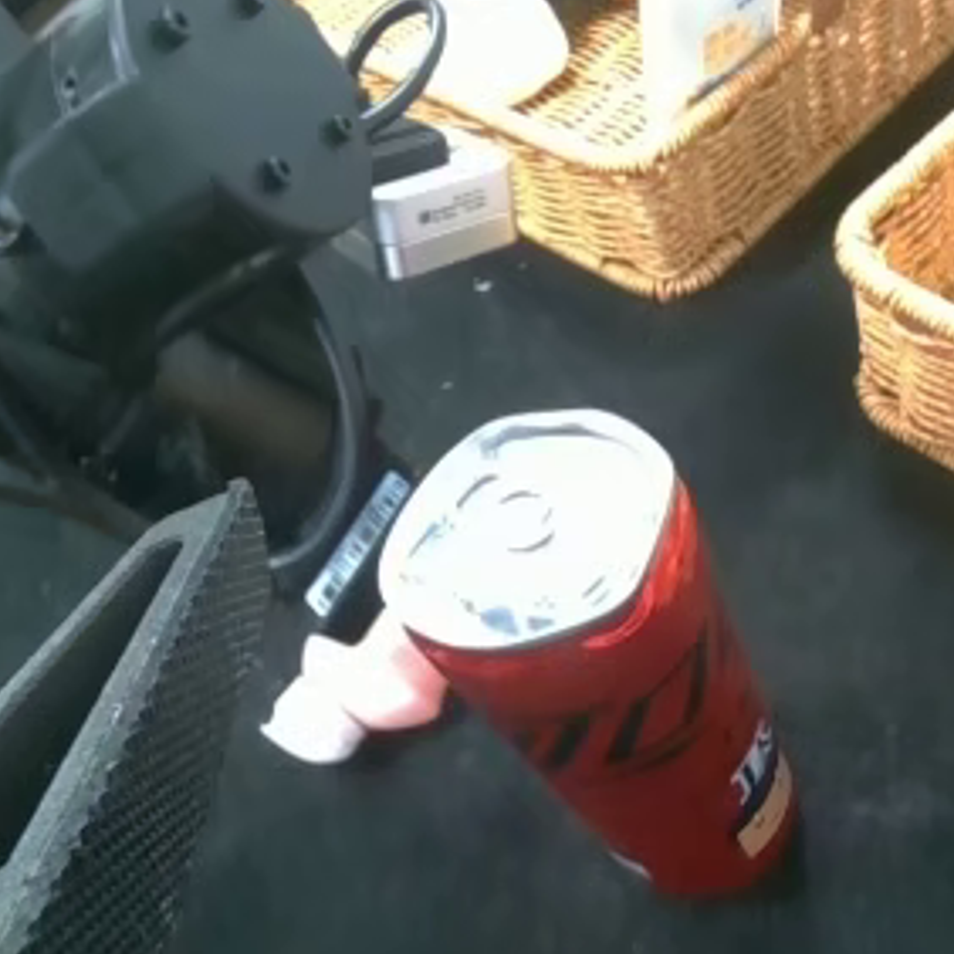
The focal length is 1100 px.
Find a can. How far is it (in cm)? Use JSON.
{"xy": [546, 586], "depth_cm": 19.3}
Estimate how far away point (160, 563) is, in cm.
10.8
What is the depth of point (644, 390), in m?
0.408
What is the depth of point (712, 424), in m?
0.390
